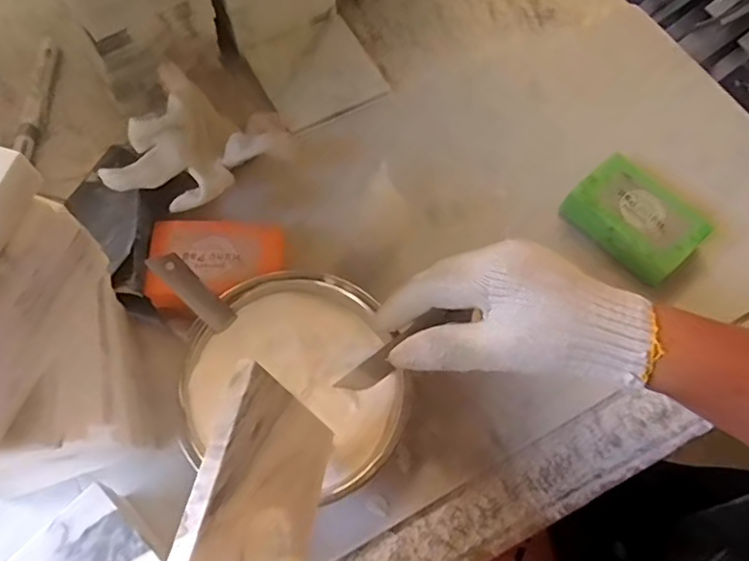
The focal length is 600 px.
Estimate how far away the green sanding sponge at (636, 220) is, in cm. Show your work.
Endpoints: (584, 178), (687, 261)
Physical span ≈ 10.2 cm
Apparent span = √((687 − 584)² + (261 − 178)²) = 132 px
Distance from the camera = focal length × physical span ÷ apparent span = 600 × 10.2 ÷ 132 = 46.4 cm
